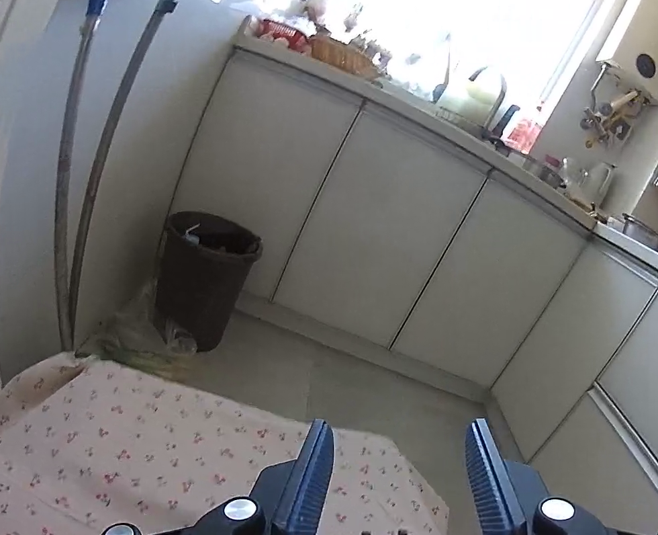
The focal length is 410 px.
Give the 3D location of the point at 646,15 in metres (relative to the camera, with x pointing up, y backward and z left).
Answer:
(1.187, -1.151, -1.262)

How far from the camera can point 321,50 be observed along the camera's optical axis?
3.665 ft

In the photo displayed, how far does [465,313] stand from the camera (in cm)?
125.3

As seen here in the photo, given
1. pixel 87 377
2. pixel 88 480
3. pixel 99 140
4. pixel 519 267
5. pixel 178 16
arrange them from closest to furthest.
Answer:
pixel 88 480
pixel 87 377
pixel 99 140
pixel 178 16
pixel 519 267

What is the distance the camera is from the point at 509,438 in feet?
3.743

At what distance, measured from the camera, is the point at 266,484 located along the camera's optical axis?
0.274 ft

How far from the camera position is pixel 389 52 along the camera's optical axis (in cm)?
154.7

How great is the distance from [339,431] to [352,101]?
0.842 m

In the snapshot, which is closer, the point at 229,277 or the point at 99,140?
the point at 99,140

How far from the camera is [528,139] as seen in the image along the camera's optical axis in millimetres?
1591

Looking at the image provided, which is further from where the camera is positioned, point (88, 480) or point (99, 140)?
point (99, 140)

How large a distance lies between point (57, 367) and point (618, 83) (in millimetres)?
2100

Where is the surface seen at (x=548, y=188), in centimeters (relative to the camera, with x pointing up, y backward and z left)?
(25.5, -109.3, -63.4)

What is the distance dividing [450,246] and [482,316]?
0.266 m

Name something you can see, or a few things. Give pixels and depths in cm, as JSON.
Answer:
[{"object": "table", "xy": [68, 464], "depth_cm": 35.2}]

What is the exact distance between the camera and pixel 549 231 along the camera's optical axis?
3.752 feet

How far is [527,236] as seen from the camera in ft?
3.781

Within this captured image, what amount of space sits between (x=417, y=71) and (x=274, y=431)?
59.82 inches
